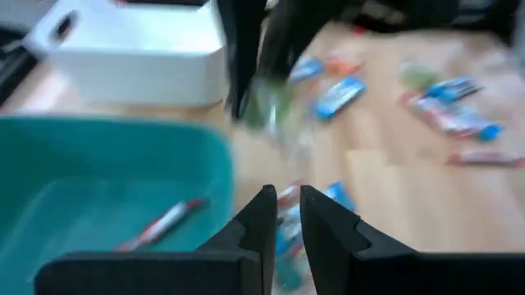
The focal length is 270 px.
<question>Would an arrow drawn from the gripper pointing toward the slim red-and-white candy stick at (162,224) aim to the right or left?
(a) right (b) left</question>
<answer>(b) left</answer>
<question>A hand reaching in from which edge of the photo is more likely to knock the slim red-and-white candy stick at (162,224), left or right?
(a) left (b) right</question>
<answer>(a) left</answer>
